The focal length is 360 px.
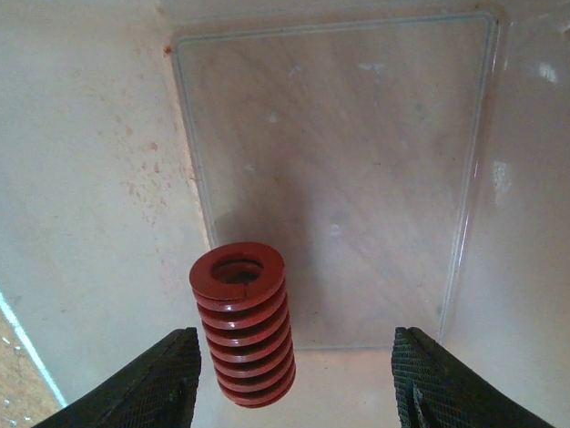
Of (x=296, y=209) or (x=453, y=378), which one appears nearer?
(x=453, y=378)

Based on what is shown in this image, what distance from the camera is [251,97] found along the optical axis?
0.354 ft

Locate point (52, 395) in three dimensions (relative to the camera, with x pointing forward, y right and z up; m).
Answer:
(0.179, -0.118, -0.092)

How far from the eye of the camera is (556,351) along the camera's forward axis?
14.9cm

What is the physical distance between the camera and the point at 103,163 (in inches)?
4.74

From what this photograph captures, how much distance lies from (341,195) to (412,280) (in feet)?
0.151

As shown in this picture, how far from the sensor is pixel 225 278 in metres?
0.114

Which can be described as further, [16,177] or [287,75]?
[16,177]

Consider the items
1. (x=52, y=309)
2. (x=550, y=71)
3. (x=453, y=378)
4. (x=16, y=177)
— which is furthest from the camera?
(x=52, y=309)

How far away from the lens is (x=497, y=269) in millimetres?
131

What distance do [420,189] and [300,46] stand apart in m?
0.059

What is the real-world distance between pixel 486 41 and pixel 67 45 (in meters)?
0.119

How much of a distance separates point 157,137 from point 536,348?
174 millimetres

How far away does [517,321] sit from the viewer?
0.142 m

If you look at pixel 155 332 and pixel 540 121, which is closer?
pixel 540 121

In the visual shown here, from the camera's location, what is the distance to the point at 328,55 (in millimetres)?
101

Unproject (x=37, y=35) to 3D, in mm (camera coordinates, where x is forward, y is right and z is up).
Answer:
(103, -71, 51)

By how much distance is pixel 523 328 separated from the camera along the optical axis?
0.144 metres

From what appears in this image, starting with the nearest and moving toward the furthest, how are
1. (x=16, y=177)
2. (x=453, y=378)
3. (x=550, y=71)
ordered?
(x=453, y=378) < (x=550, y=71) < (x=16, y=177)

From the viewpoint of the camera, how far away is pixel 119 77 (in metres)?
0.108

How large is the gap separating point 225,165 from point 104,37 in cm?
5.0

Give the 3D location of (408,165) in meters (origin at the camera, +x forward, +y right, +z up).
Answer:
(0.114, 0.040, 0.016)

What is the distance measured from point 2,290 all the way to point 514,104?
0.665ft
